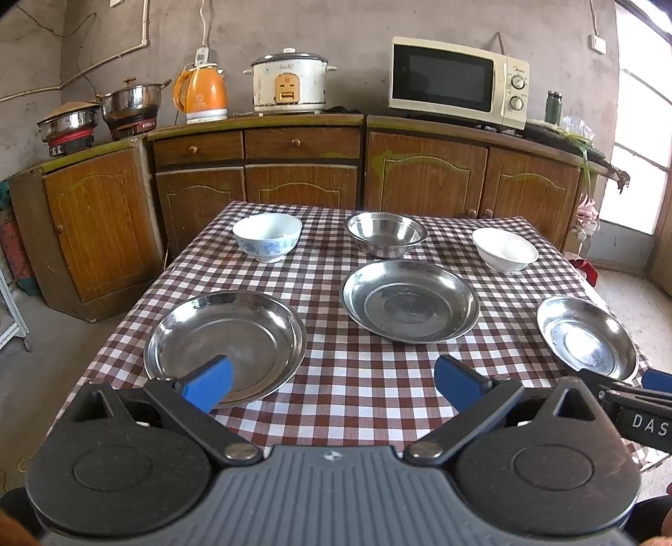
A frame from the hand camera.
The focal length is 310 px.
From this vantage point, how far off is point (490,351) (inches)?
15.3 inches

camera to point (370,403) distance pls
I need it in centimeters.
32.8 centimeters

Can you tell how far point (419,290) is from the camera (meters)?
0.507 meters

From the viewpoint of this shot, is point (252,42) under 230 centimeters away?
yes

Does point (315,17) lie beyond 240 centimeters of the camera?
no

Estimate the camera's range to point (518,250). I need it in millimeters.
599 millimeters

